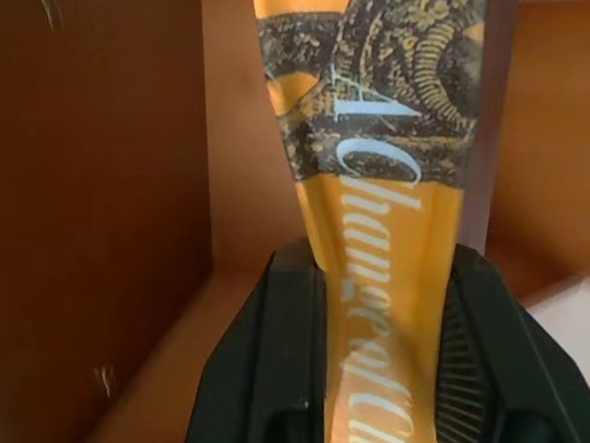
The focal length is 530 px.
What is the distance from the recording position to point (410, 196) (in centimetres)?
7.1

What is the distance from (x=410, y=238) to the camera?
73mm

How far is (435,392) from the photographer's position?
3.19 inches

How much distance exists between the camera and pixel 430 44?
0.06 m

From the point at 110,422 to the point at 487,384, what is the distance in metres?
0.26

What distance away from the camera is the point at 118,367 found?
297 millimetres

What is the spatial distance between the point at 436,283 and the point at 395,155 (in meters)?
0.02

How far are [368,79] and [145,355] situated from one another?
0.29m

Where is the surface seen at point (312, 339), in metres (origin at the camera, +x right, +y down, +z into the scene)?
(0.002, 0.015, 0.068)

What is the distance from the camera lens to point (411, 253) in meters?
0.07

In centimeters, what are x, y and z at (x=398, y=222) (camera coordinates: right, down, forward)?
(1.4, 0.0, 7.3)

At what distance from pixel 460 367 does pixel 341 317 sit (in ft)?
0.06

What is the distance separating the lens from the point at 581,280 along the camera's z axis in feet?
1.00

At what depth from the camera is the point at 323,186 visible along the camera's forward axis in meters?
0.07

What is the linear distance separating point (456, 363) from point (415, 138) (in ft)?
0.10

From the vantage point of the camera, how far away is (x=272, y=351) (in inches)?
2.61

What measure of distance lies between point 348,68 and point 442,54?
12 mm

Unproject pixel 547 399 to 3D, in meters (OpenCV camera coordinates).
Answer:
(0.029, 0.020, 0.059)
